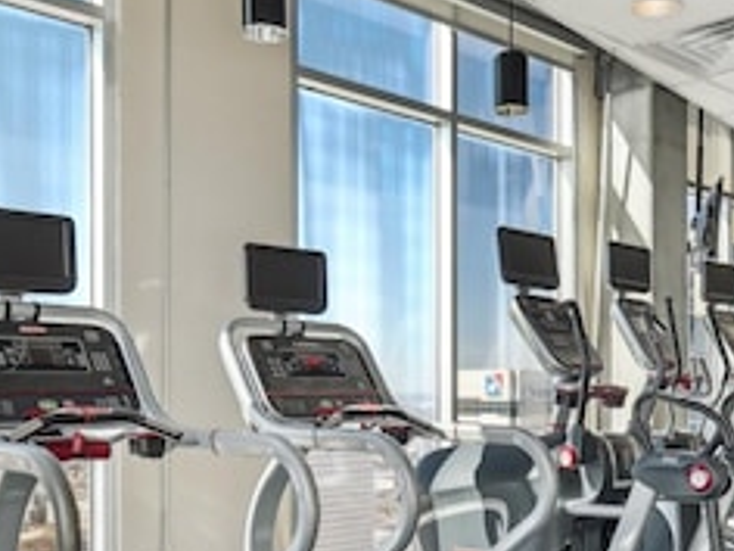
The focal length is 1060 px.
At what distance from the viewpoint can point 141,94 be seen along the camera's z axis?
539 cm

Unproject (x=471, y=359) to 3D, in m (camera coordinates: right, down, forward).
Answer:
(0.71, 0.58, 7.09)

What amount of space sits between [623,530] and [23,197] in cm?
313

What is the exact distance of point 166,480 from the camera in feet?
17.3

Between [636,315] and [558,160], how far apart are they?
3.37m

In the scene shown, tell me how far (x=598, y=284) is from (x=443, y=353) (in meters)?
1.62

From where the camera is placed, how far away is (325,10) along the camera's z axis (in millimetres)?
6438

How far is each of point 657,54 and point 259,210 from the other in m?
2.31

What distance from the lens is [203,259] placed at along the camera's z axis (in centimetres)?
552

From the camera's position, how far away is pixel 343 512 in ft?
21.0

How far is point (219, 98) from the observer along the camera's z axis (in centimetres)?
565

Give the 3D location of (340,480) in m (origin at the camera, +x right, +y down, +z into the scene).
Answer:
(-0.15, 1.25, 6.34)

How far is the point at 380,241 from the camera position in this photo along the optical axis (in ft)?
21.7

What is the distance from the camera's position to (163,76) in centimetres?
547

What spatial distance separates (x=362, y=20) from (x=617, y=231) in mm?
2591

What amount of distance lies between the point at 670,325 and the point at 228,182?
2.37 m

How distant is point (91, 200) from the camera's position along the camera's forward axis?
5318 millimetres

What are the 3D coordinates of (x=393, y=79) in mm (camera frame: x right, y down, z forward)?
(185, -1198, 6774)
